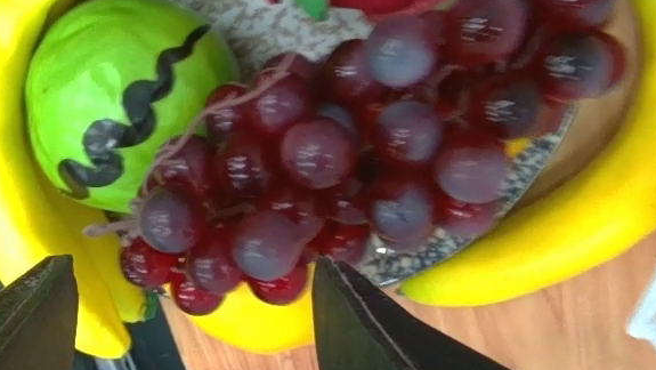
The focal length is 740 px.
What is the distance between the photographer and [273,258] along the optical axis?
0.205m

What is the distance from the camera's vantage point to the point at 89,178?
0.246m

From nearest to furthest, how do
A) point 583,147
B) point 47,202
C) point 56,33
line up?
1. point 56,33
2. point 47,202
3. point 583,147

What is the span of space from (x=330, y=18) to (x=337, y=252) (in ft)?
0.354

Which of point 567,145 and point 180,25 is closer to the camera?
point 180,25

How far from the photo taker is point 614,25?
303 mm

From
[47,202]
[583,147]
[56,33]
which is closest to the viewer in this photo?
[56,33]

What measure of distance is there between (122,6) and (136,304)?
12.7cm

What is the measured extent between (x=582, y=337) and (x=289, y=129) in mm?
218

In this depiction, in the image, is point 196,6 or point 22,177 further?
point 196,6

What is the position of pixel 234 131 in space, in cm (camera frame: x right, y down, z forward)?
(-2.8, -1.6, 21.8)

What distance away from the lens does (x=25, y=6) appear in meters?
0.245

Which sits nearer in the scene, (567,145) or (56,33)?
(56,33)

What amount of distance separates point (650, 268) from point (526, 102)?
17.0 cm

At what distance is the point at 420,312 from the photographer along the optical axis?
364mm

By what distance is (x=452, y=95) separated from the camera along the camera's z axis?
0.710 feet

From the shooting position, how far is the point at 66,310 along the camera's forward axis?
0.421 ft

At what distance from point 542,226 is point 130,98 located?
0.563ft

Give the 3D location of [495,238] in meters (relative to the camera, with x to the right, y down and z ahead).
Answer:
(0.067, 0.022, 0.319)

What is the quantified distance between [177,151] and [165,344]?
0.199m

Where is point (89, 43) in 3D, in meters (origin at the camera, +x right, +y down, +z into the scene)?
(-0.079, -0.047, 0.233)

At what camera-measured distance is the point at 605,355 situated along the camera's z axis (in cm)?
36.9

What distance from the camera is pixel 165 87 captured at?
0.236 m
